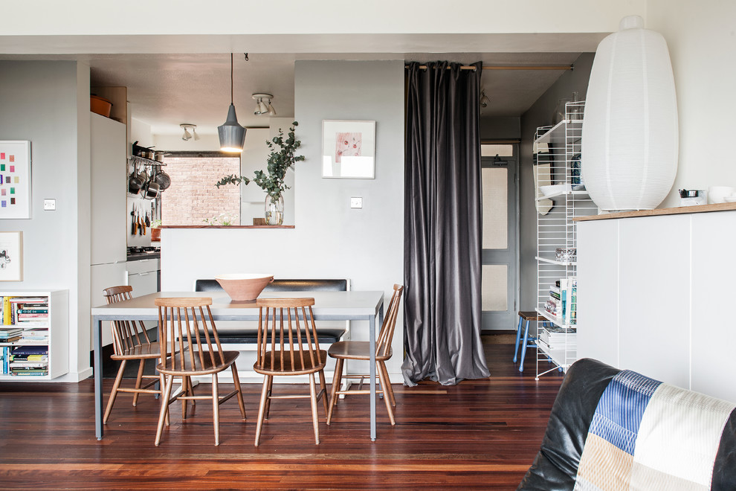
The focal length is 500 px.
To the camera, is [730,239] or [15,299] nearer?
[730,239]

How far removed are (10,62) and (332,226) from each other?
295 centimetres

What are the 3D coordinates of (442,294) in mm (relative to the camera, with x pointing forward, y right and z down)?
(4020, 602, 393)

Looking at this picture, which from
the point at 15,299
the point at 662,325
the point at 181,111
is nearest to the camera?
the point at 662,325

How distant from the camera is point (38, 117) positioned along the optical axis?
13.3 ft

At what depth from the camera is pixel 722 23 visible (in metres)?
2.08

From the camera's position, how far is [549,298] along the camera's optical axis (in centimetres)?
400

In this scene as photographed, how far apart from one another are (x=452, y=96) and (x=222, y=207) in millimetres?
4734

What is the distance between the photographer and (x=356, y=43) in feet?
10.2

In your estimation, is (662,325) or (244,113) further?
(244,113)

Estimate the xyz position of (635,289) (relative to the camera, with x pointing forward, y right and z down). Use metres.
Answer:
(1.95, 1.04, 0.17)

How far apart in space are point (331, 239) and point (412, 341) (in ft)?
3.41

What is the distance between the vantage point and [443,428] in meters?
2.93

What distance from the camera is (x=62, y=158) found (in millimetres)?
4066

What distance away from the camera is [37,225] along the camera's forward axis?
4.09 meters

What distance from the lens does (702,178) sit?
221cm

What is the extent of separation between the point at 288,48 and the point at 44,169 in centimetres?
239

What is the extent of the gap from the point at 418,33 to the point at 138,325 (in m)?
4.98

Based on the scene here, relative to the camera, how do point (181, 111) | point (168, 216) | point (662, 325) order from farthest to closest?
point (168, 216) → point (181, 111) → point (662, 325)

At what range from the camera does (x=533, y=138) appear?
5258 mm

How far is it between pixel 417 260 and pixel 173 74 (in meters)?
2.86

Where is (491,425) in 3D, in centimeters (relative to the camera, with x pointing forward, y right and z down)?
(297, 73, 108)

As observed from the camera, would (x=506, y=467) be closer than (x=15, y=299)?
Yes
